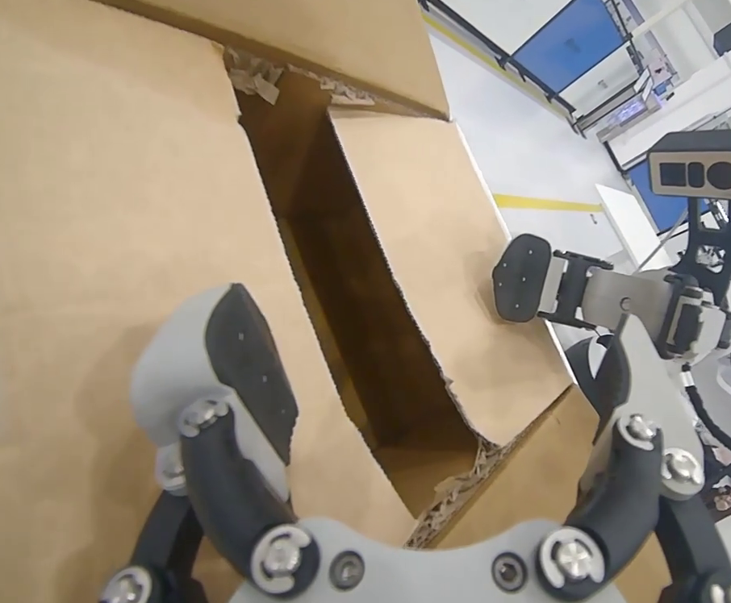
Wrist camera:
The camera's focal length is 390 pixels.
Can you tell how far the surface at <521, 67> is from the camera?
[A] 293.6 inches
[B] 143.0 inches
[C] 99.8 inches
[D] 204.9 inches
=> [B] 143.0 inches
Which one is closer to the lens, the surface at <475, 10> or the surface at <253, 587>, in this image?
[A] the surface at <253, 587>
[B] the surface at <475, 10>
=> [A] the surface at <253, 587>
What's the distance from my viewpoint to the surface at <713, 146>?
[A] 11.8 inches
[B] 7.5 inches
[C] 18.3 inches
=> [B] 7.5 inches
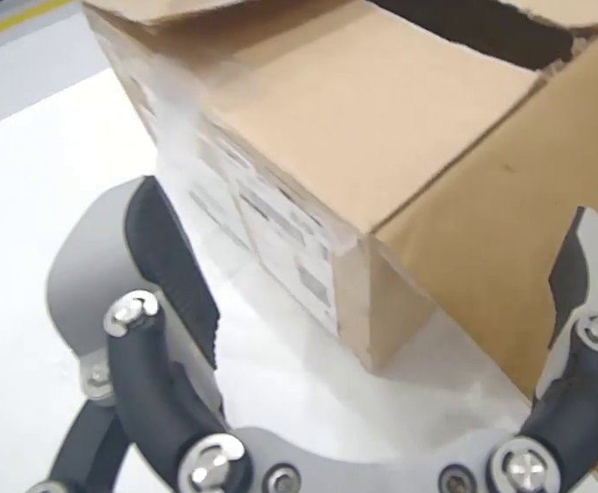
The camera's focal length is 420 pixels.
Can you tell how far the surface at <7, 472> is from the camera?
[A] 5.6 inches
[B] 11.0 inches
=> [B] 11.0 inches
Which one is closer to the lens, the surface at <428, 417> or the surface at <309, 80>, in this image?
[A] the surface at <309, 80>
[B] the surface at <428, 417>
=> [A] the surface at <309, 80>
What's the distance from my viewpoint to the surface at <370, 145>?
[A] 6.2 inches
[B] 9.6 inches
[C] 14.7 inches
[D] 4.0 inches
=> [A] 6.2 inches
